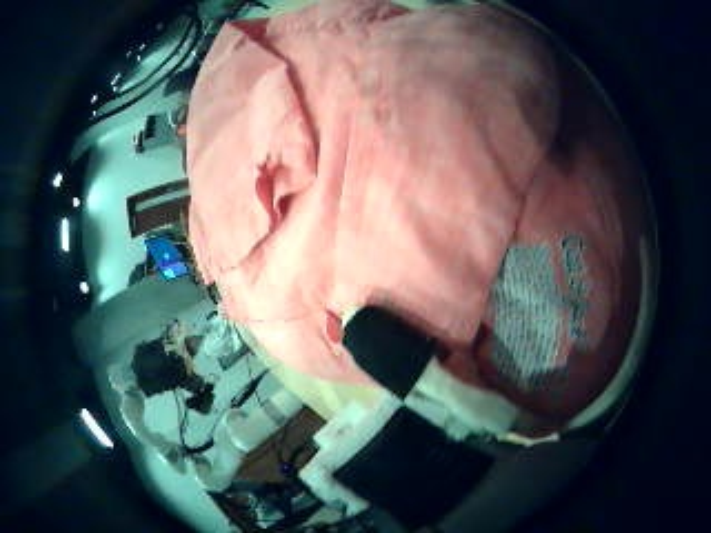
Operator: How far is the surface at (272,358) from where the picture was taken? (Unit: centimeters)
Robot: 35 cm or so.
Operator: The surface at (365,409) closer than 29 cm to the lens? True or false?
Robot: True
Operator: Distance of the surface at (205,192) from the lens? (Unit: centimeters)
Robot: Approximately 10 cm.
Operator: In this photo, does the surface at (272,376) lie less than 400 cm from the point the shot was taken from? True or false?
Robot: True
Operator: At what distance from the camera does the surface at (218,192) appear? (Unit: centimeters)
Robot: About 9 cm from the camera.
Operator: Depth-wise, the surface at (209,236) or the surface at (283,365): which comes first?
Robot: the surface at (209,236)
